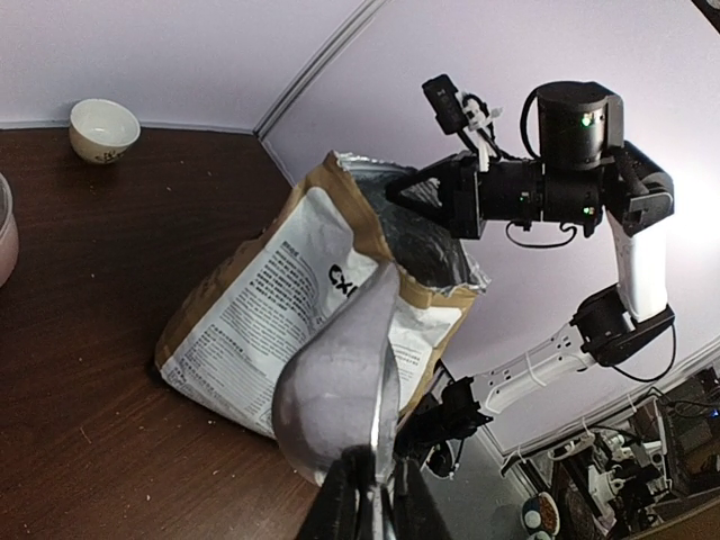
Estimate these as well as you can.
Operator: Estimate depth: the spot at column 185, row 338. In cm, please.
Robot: The depth is 32.4 centimetres.
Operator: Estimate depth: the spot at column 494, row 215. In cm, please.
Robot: The depth is 32.7 centimetres.
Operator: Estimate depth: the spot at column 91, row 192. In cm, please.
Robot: The depth is 43.3 centimetres.
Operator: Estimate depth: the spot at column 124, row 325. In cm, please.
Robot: The depth is 38.2 centimetres.
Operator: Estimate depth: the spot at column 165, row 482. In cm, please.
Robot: The depth is 31.7 centimetres.
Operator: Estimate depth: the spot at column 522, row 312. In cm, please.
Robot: The depth is 74.0 centimetres.
